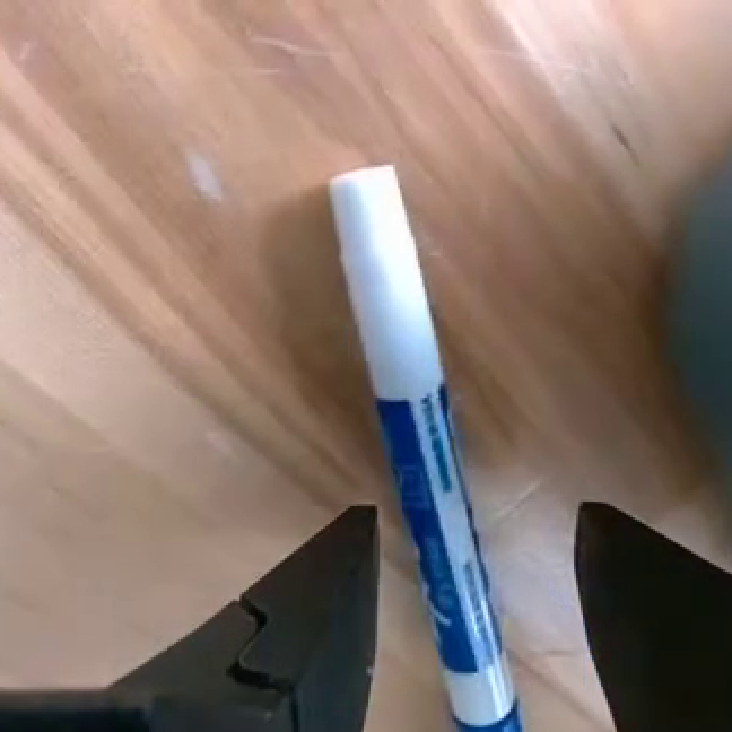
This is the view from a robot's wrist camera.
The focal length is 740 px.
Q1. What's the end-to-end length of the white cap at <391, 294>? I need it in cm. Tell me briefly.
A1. Somewhere around 3.2 cm.

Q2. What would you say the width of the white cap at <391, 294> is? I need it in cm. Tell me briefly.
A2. About 1.1 cm across.

